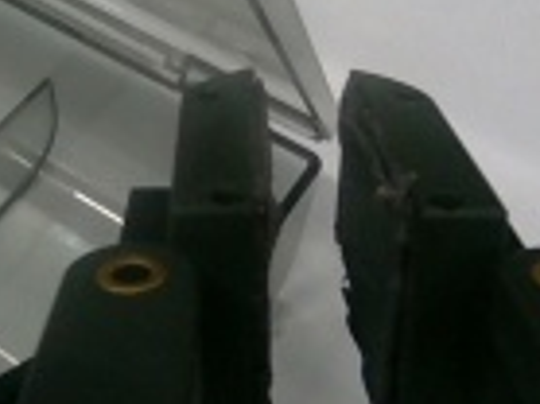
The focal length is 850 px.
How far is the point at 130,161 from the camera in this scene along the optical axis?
0.18 metres

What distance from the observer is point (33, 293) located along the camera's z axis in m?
0.17

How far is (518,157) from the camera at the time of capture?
208mm

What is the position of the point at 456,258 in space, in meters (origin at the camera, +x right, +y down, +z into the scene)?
(0.017, 0.005, 0.079)

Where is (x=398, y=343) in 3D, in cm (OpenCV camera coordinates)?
(1.2, 1.3, 8.4)

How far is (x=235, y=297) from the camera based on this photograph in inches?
2.95

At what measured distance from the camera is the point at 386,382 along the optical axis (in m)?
0.09

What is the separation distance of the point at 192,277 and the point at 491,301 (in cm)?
2.6

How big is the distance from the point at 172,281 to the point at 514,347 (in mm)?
28

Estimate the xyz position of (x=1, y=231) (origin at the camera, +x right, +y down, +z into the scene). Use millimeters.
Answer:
(-58, 6, 181)

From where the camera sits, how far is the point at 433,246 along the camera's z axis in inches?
3.08

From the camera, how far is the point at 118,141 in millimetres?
181

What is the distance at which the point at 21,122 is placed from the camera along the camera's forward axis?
0.569ft

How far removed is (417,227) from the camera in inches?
3.06
